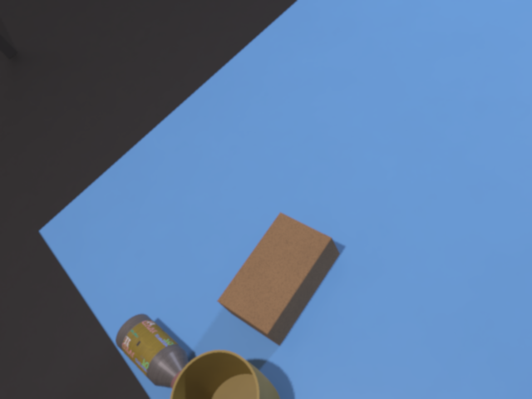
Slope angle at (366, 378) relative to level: 0°
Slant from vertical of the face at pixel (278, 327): 0°
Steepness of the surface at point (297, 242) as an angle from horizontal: 0°
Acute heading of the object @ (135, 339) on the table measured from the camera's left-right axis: 42°
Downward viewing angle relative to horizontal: 54°
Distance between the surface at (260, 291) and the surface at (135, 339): 166 millimeters
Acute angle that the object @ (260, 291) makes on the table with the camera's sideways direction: 53°
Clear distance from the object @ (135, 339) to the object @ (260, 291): 70 millimeters
